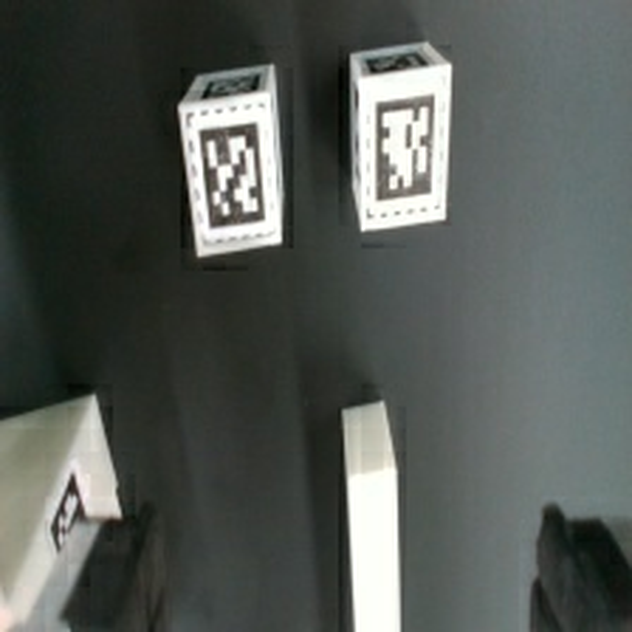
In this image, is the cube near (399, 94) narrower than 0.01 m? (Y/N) N
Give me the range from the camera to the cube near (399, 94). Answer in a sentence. The range from the camera to the cube near (399, 94) is 0.151 m.
